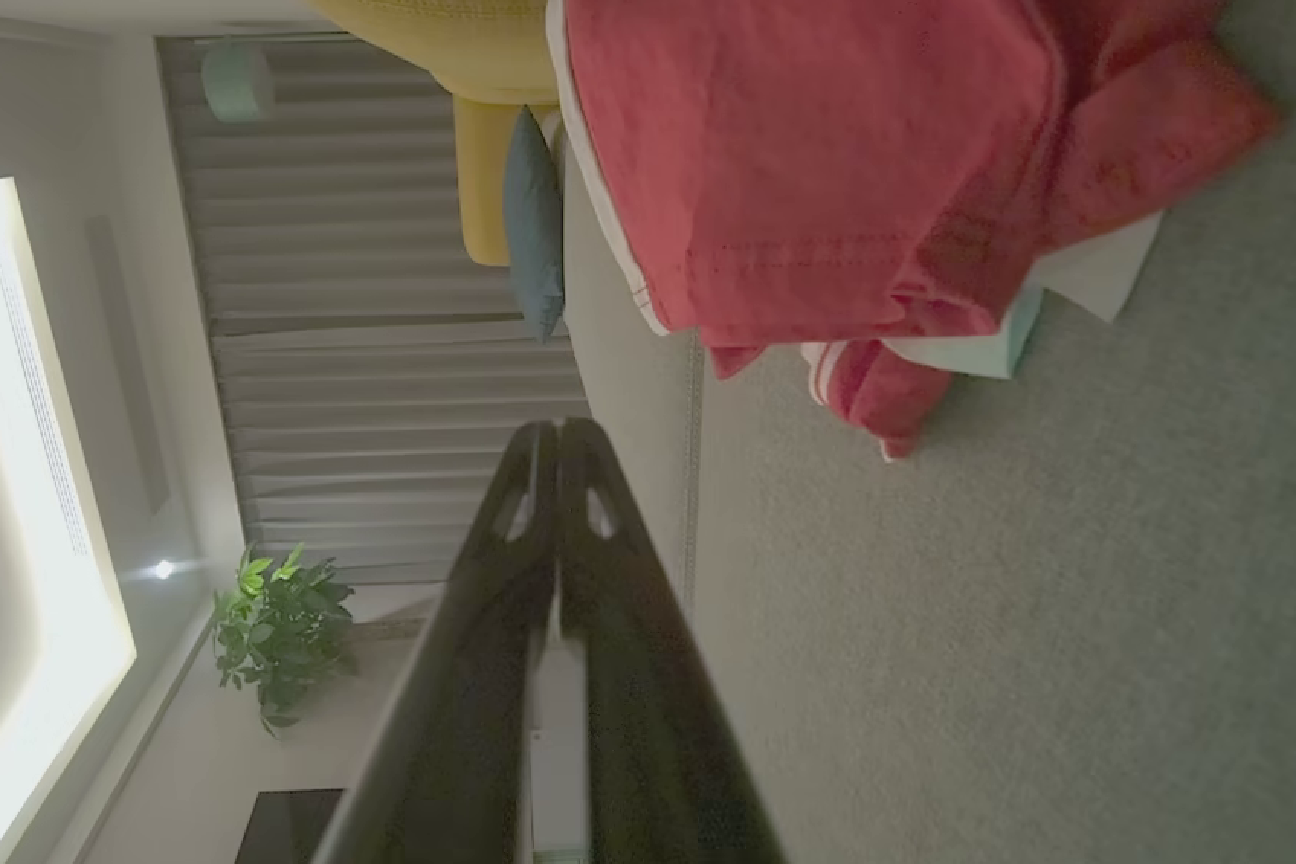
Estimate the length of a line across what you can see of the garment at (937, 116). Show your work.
True size ≈ 16.1 cm
Opposite edges: (580, 116), (1273, 116)
Size in pixels = 1273 - 580 = 693 px
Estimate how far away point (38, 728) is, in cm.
284.8
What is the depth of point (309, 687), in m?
3.718
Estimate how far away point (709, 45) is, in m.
0.174
